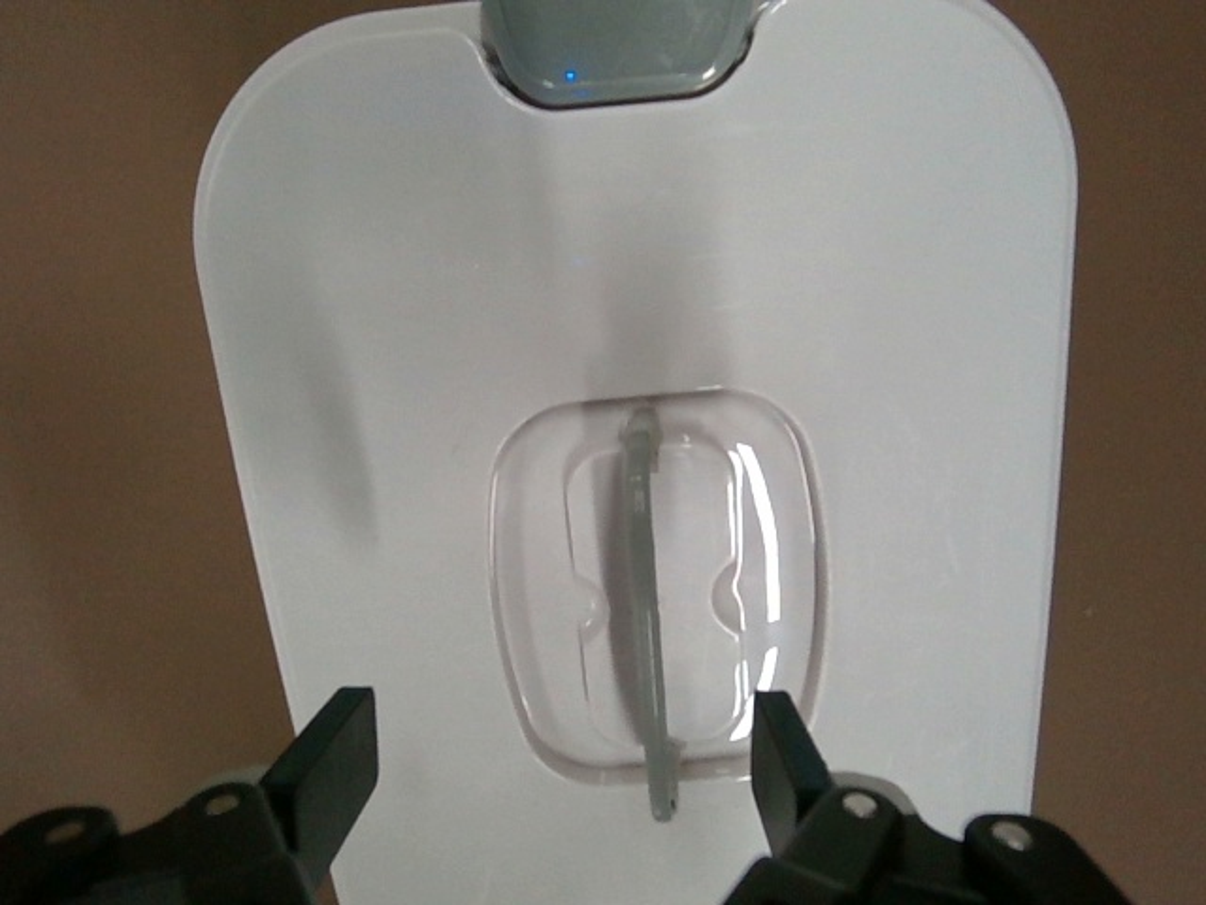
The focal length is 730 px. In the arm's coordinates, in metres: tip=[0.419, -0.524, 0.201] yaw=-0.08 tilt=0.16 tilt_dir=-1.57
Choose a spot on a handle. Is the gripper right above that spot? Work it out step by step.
Handle: at (647, 623)
Going straight down, the gripper lands at: (571, 627)
Error right in the picture ≈ 0.022 m
Error up in the picture ≈ 0.002 m
Picture right, in the arm's axes = (cos(yaw), sin(yaw)) = (cos(-0.08), sin(-0.08)) = (0.997, -0.080)
Picture up, in the arm's axes = (-sin(yaw), cos(yaw)) = (0.080, 0.997)
Move = error right × picture right + error up × picture up = 0.022 × (0.997, -0.080) + 0.002 × (0.080, 0.997) = (0.022, 0.000) m
Target = tip + move = (0.419, -0.524) + (0.022, 0.000) = (0.441, -0.524) m
Length of the move = √(0.022² + 0.000²) = 0.022 m
Lined up (within 0.02 m)? 0.022 ≥ 0.02, so no
